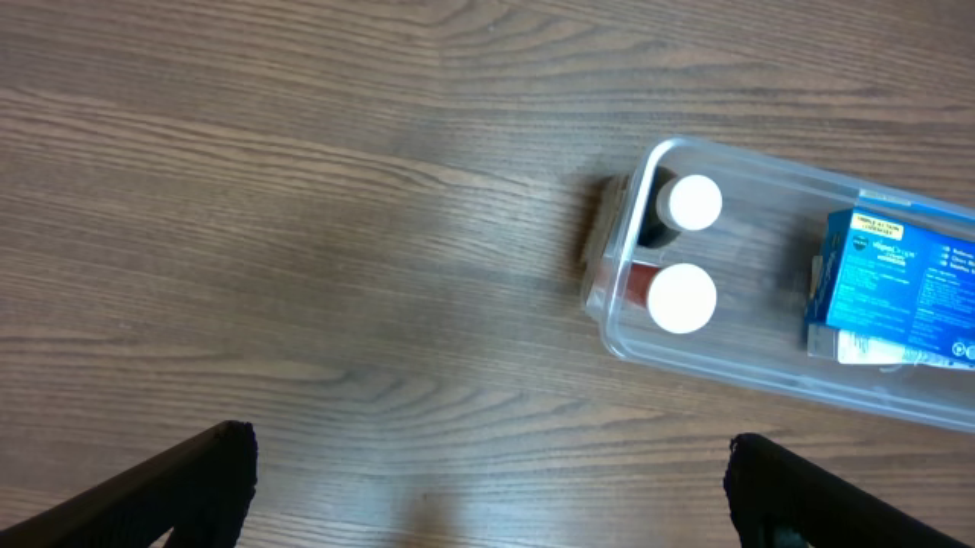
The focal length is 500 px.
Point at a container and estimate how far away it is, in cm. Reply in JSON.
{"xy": [756, 250], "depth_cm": 39.1}
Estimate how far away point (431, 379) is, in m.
0.377
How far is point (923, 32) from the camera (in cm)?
38.8
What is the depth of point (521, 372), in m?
0.383
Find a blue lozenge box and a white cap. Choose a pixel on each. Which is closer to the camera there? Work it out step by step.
Blue lozenge box: at (895, 288), depth ≈ 33.0 cm
White cap: at (681, 296), depth ≈ 24.2 cm
Comparison: 24.2 < 33.0
Answer: white cap
